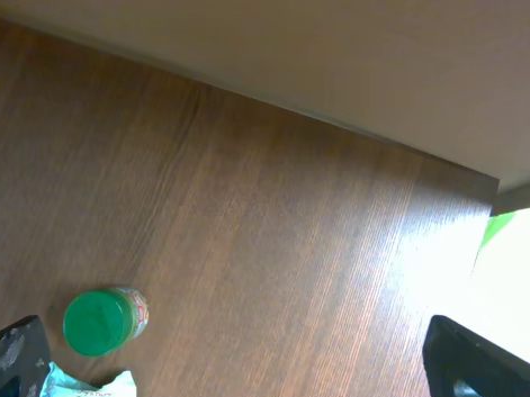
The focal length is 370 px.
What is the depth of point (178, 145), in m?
0.485
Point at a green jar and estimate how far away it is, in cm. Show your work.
Location: (108, 313)
Opposite edges: (91, 292), (119, 347)
Apparent size = √((119 - 91)² + (347 - 292)²) = 62 px
True size ≈ 6.3 cm
Distance = focal length · true size / apparent size = 370 · 6.3 / 62 = 37.6 cm
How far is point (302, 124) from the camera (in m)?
0.477
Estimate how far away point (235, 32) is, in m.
0.366
